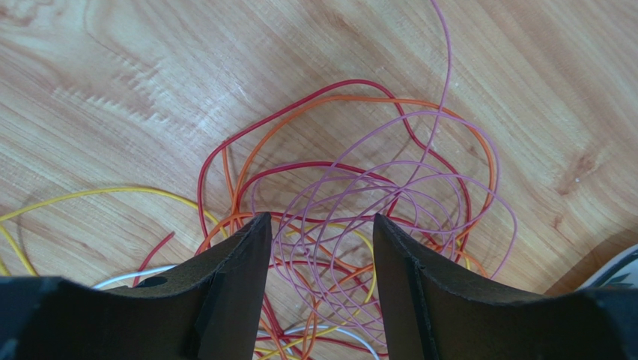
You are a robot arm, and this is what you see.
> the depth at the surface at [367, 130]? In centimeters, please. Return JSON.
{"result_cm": 16.0}
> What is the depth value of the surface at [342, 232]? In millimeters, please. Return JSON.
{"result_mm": 175}
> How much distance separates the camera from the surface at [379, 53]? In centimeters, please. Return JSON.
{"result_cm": 15.0}
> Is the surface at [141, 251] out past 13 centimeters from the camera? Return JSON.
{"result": true}
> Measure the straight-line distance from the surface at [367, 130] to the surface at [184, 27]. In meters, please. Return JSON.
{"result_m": 0.094}
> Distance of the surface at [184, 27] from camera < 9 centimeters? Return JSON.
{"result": false}
